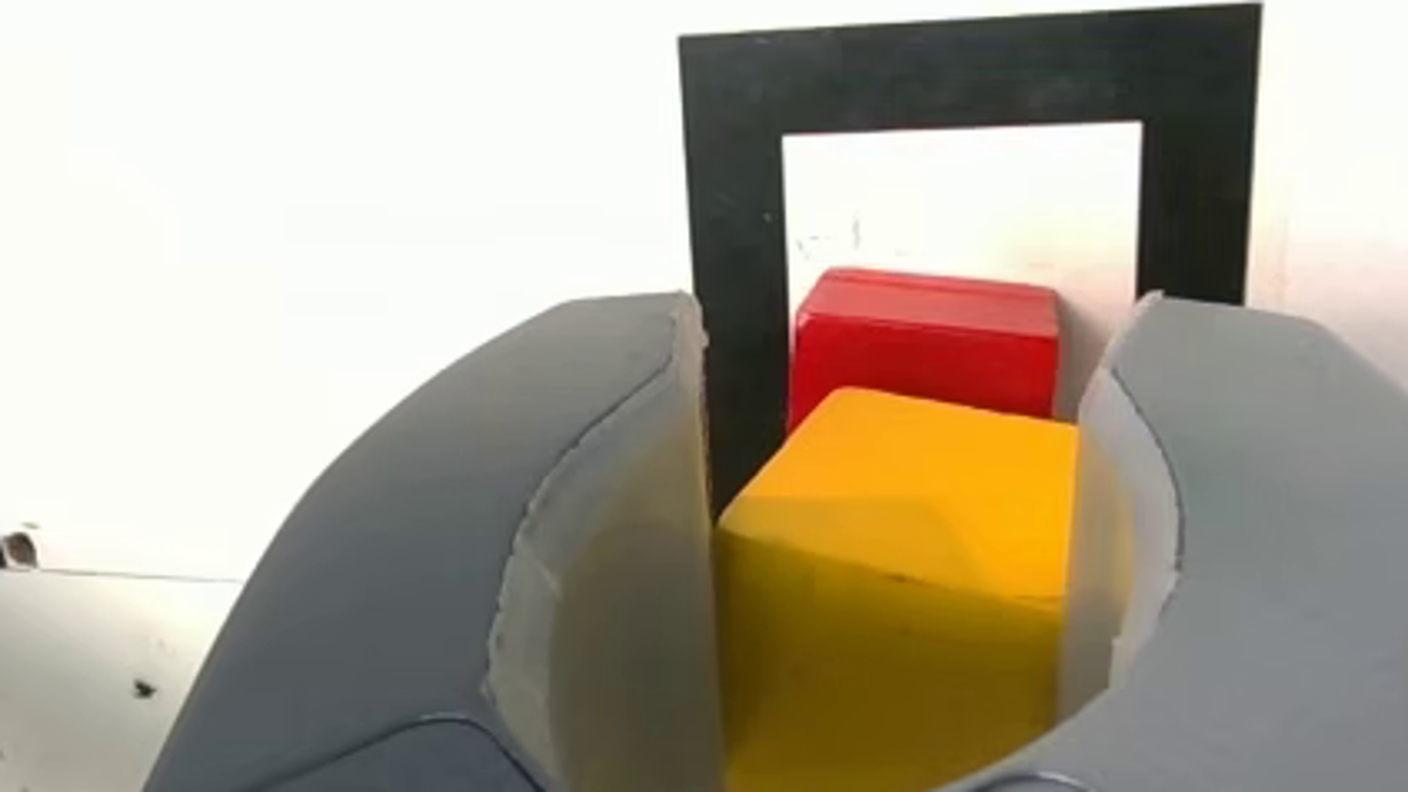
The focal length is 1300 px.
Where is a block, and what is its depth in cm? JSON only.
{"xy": [970, 341], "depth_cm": 19.7}
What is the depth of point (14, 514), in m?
0.297
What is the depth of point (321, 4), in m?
0.245
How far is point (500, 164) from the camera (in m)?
0.246
